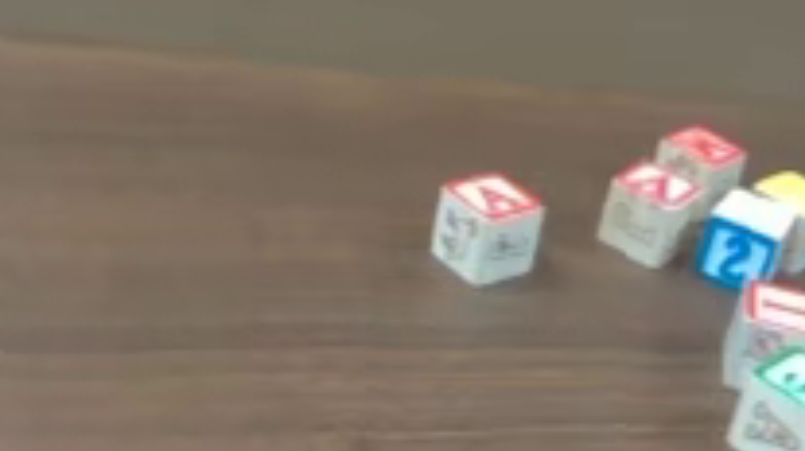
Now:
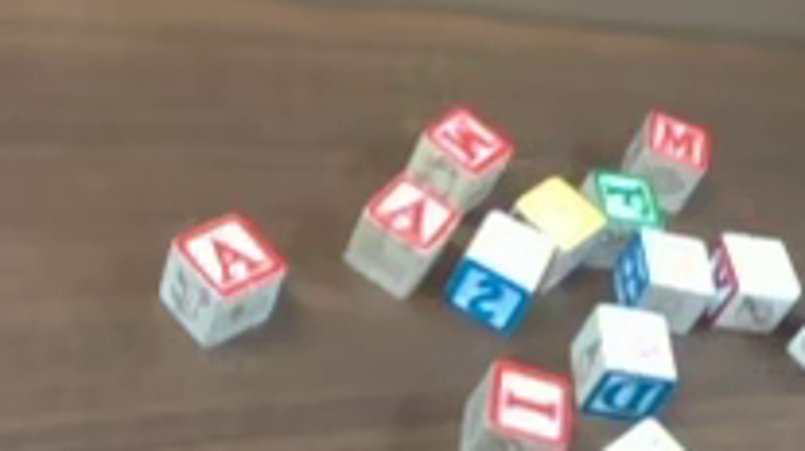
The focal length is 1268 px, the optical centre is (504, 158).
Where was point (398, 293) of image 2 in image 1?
[651, 264]
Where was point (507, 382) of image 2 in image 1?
[761, 293]
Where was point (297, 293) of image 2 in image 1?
[555, 254]
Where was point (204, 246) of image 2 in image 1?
[470, 190]
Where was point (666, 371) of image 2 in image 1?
out of view
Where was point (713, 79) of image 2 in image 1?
out of view
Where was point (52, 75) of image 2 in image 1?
[332, 117]
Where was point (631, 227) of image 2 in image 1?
out of view
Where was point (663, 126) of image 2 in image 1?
out of view
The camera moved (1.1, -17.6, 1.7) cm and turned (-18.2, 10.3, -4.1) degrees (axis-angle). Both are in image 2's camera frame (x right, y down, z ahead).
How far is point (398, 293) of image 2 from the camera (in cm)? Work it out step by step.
Same point in image 1: (651, 264)
Lens distortion: small
With the camera's turn undone = (651, 264) rotated by (18.2, -10.3, 4.1) degrees = (428, -143)
Disparity in y = -143 - 293 = -436 px
Pixels from centre = -143 - 158 = -301 px
Depth = (focal length * move down - pixels from centre * move ahead) / disparity = (1268 * (-17.6) - (-301) * 1.7) / (-436) = (-22316.8 - (-511.7)) / (-436) = -21805.1 / (-436) = 50.0 cm
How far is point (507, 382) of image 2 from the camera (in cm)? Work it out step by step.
Same point in image 1: (761, 293)
Lens distortion: small
With the camera's turn undone = (761, 293) rotated by (18.2, -10.3, 4.1) degrees = (534, -104)
Disparity in y = -104 - 382 = -486 px
Pixels from centre = -104 - 158 = -262 px
Depth = (focal length * move down - pixels from centre * move ahead) / disparity = (1268 * (-17.6) - (-262) * 1.7) / (-486) = (-22316.8 - (-445.4)) / (-486) = -21871.4 / (-486) = 45.0 cm
